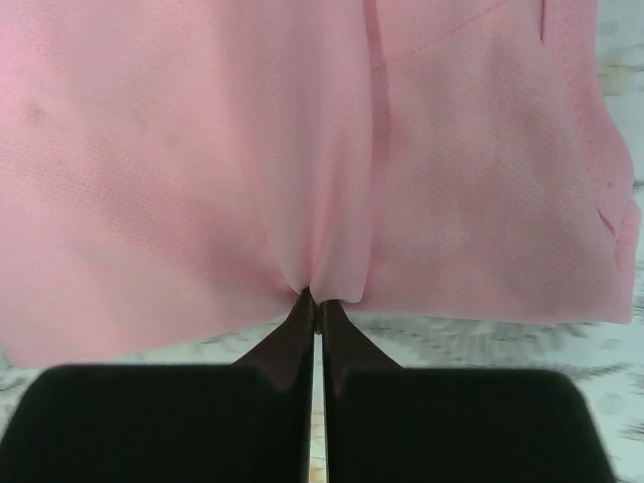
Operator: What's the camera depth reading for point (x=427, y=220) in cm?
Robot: roughly 12.8 cm
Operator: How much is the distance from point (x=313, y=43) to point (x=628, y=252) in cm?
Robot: roughly 11.5 cm
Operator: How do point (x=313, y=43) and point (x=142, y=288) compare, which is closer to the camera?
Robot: point (x=313, y=43)
